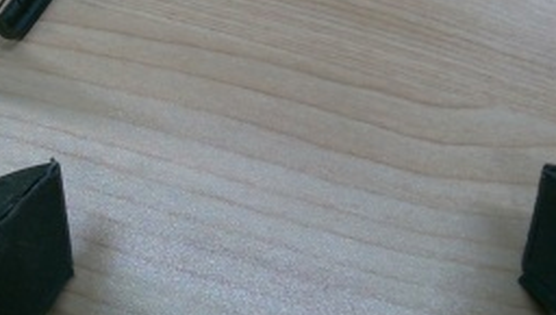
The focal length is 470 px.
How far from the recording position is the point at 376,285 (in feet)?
0.317

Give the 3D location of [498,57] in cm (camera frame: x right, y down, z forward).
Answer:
(5.6, -2.6, 12.3)

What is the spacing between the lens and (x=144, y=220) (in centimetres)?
10.0

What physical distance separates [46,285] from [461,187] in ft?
0.282

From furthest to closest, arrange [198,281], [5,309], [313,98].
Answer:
[313,98]
[198,281]
[5,309]

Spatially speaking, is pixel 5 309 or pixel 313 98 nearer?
pixel 5 309

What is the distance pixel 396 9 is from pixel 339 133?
0.042 metres

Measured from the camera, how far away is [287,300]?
0.095 m

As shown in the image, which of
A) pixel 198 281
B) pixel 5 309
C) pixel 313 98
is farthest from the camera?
pixel 313 98

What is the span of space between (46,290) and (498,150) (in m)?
0.099

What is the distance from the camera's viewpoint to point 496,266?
100 mm

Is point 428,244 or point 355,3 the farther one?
point 355,3

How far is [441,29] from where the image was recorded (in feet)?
0.415

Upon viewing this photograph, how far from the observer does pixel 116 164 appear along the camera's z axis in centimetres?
10.6

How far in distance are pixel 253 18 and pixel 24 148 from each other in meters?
0.066

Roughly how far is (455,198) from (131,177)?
0.236 ft

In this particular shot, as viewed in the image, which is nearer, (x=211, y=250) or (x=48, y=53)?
(x=211, y=250)

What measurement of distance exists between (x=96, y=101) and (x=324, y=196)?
59 mm

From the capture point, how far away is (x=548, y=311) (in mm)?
96

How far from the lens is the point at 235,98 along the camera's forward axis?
0.376 ft

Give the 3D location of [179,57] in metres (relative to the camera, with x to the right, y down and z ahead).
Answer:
(-0.025, -0.026, 0.119)

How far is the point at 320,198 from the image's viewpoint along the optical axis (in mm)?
104

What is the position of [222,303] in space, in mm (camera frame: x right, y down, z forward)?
(-11, 29, 94)
